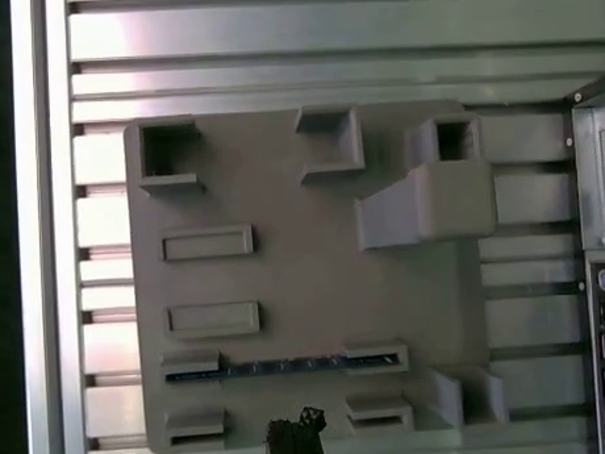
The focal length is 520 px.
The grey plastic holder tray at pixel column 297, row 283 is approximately 8.4 inches in width.
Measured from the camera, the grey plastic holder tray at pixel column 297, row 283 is 12.7 inches away.
